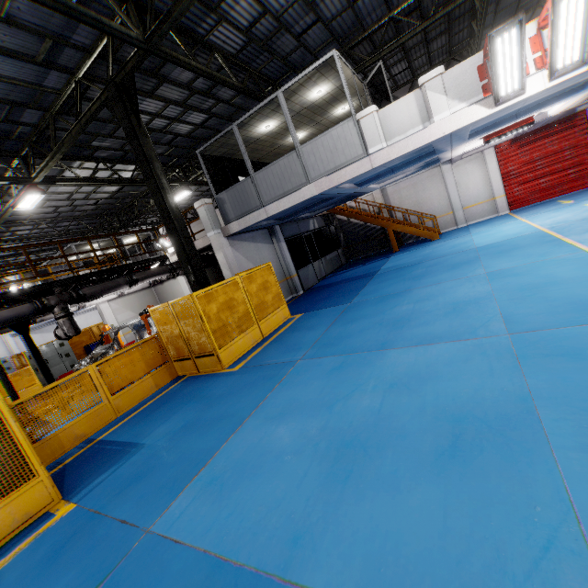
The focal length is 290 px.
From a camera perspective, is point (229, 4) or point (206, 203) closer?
point (229, 4)

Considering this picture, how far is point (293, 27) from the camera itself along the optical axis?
382 inches

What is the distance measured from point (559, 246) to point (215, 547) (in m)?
10.1

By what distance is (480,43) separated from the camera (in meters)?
13.2

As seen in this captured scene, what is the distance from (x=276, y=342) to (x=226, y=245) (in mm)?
5182

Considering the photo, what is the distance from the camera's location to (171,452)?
4895mm

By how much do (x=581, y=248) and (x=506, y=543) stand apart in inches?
317

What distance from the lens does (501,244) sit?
1038cm

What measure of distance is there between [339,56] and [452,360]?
891cm

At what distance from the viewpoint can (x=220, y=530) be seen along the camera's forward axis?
10.0 feet

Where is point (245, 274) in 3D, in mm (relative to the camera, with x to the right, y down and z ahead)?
(-1638, -671, 9984)

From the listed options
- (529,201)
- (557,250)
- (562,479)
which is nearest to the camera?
(562,479)

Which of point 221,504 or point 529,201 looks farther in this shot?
point 529,201

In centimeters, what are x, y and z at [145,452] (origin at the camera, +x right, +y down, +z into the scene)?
(-263, 281, 521)

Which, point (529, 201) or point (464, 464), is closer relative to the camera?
point (464, 464)

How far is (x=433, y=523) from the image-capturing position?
2387 millimetres

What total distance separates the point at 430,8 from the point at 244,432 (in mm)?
16058

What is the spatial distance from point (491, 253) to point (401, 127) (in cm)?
510

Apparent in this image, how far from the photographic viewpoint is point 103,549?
11.1 ft

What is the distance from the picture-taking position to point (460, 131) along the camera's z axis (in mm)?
8023

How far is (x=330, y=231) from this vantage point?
20.8m

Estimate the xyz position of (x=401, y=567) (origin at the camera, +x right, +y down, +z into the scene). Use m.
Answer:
(0.80, 2.02, 2.17)

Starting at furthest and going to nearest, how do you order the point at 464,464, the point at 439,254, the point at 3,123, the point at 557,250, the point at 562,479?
the point at 439,254, the point at 3,123, the point at 557,250, the point at 464,464, the point at 562,479
